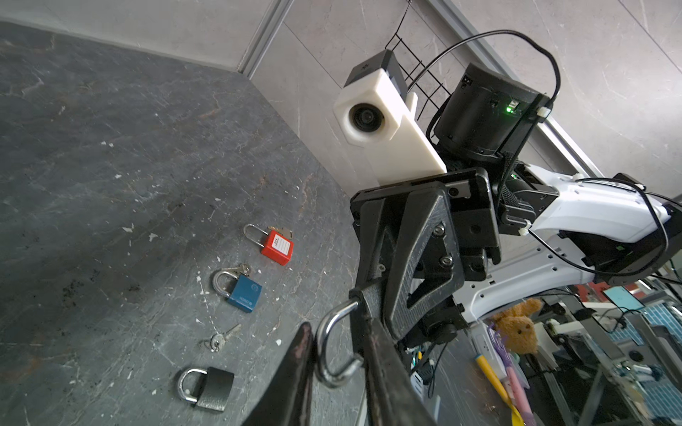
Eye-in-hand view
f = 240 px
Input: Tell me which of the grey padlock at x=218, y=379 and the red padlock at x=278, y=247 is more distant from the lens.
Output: The red padlock.
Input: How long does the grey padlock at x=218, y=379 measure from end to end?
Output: 5.0 centimetres.
